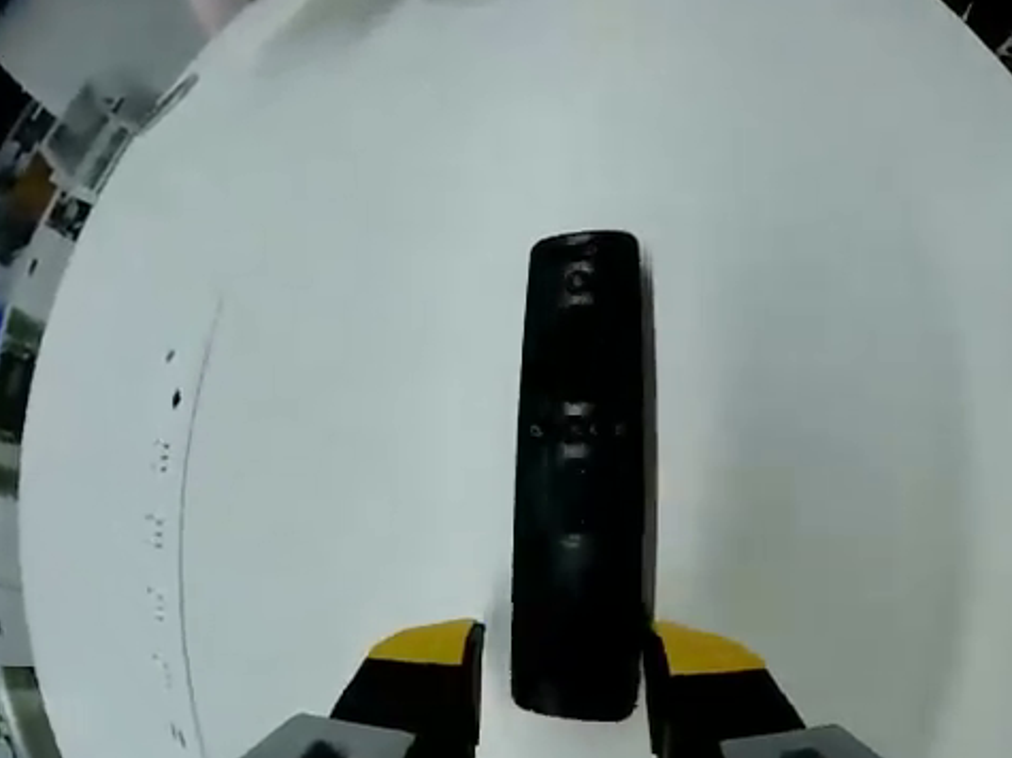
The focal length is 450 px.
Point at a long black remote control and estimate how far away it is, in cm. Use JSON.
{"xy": [578, 624], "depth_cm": 12.1}
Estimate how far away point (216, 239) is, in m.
0.219
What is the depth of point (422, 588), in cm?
14.7
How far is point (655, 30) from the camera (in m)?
0.202
